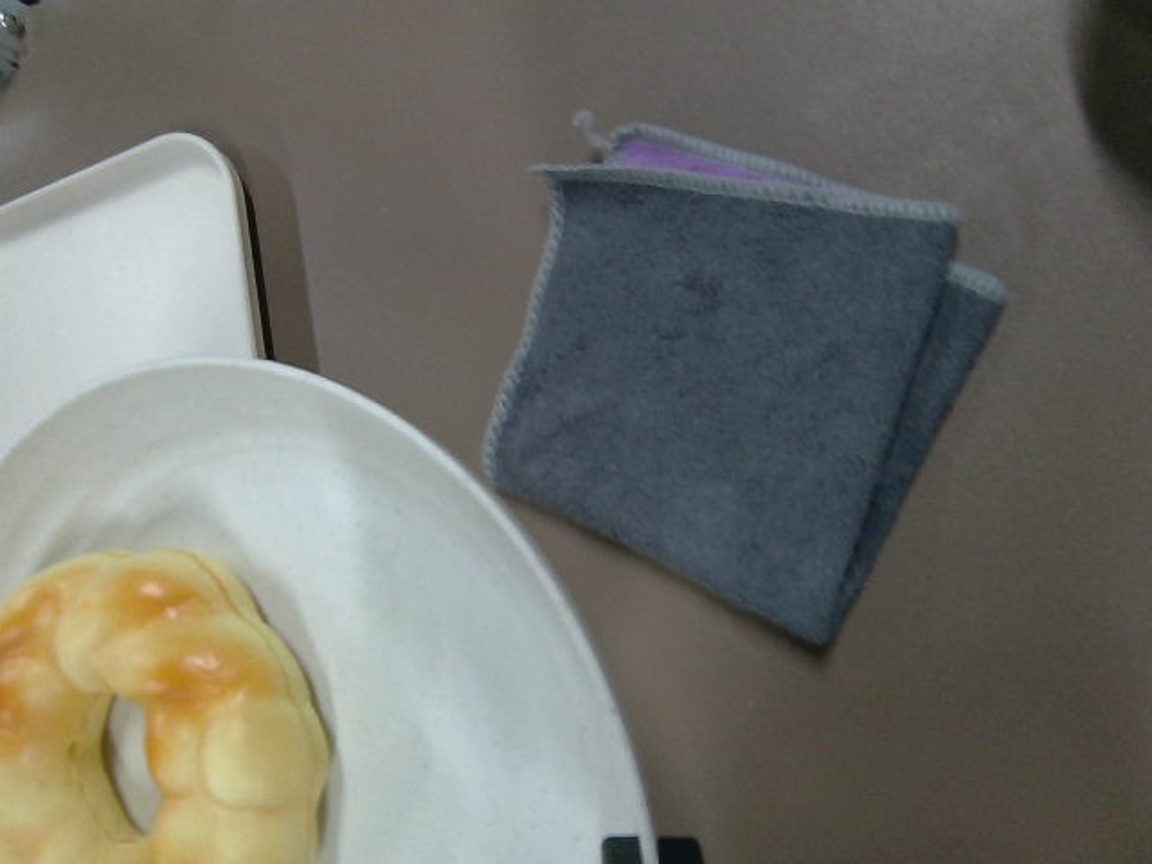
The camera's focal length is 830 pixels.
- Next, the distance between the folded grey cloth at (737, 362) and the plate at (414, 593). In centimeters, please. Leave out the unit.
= 13.0
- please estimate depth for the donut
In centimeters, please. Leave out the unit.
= 18.1
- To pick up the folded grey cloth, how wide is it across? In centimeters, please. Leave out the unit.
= 13.8
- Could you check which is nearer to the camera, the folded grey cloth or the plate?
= plate
